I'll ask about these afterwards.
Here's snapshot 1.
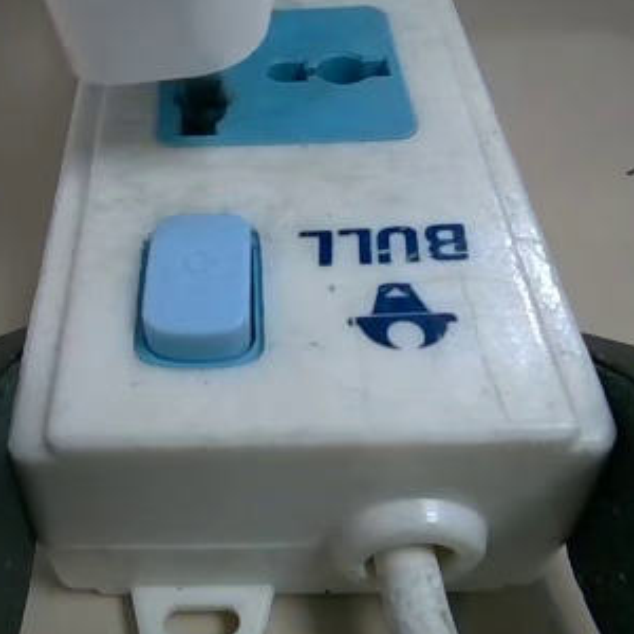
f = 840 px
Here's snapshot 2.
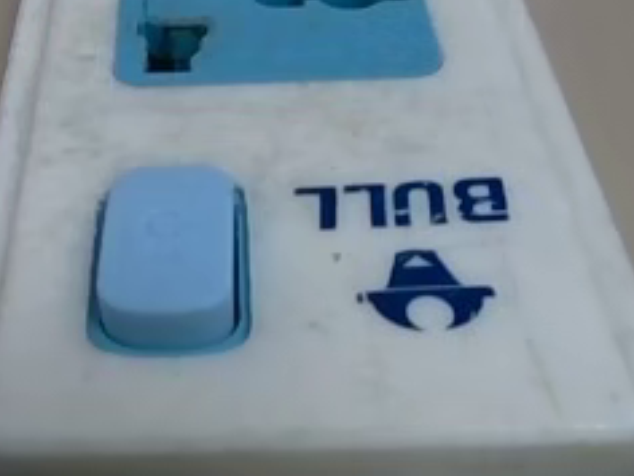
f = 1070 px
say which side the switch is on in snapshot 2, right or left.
left
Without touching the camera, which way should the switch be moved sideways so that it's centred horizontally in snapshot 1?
right
